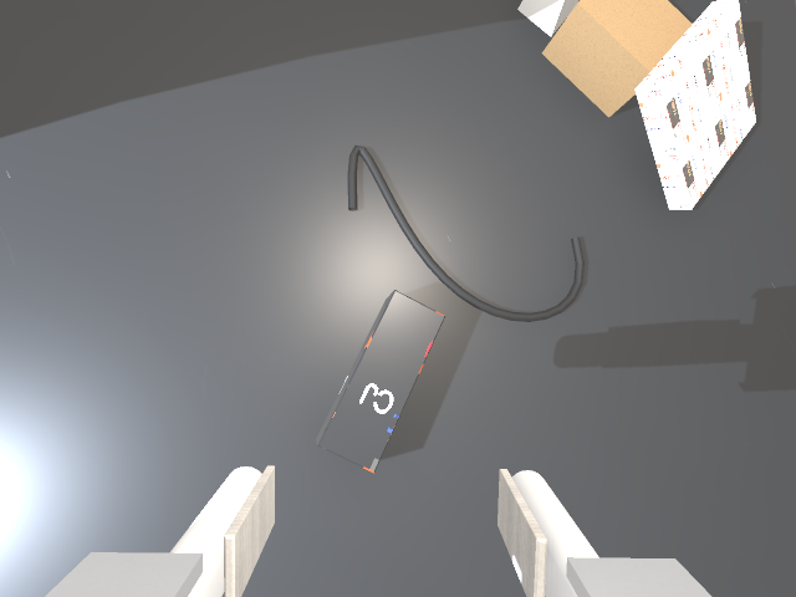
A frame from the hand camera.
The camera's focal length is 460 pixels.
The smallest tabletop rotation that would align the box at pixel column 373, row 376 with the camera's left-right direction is 64 deg.
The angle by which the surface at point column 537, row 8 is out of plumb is 0 deg.
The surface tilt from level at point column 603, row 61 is 90 deg.
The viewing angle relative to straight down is 16 deg.
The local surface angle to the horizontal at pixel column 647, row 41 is 0 deg.
